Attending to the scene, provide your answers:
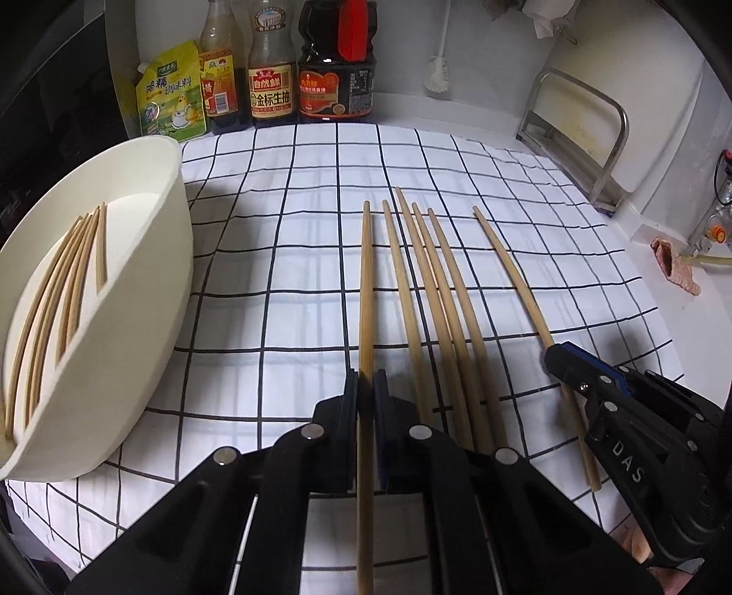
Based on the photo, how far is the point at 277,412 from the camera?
5.04 inches

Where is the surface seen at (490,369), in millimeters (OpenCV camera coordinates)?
(73, 36, 149)

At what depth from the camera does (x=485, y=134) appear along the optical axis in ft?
1.23

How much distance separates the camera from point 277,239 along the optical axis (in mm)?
192

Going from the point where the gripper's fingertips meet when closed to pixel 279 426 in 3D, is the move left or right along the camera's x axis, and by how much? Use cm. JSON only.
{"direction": "left", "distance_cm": 4.2}

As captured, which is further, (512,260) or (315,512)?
(512,260)

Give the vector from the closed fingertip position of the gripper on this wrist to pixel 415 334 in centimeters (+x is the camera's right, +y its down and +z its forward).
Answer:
(2.8, -2.0, 2.5)

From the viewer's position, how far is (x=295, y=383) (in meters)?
0.14

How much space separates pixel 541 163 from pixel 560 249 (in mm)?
181

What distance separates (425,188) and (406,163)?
0.146 feet

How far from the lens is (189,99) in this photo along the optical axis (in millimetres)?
270

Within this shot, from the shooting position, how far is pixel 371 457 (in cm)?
11.0

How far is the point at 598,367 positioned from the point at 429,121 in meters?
0.42

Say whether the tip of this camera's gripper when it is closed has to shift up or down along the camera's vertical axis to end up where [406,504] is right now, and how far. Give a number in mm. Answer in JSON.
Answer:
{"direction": "down", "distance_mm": 58}

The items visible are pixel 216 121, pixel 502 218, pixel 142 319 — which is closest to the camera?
pixel 142 319

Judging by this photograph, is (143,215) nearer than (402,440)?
No

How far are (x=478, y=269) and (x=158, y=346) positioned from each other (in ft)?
0.68

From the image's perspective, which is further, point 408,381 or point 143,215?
point 143,215

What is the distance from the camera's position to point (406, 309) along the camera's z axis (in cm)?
16.5

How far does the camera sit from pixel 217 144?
0.816 ft

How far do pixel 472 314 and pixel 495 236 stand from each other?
0.09 metres

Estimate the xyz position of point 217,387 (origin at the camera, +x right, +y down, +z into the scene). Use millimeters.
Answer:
(-79, 43, 131)

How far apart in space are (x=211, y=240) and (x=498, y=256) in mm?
225

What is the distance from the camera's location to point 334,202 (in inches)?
8.65

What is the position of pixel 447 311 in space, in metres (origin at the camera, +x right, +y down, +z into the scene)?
(0.050, 0.003, 0.167)

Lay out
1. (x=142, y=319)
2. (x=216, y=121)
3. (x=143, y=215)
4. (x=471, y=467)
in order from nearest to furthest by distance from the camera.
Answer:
(x=471, y=467), (x=142, y=319), (x=143, y=215), (x=216, y=121)

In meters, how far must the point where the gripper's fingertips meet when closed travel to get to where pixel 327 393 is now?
0.02
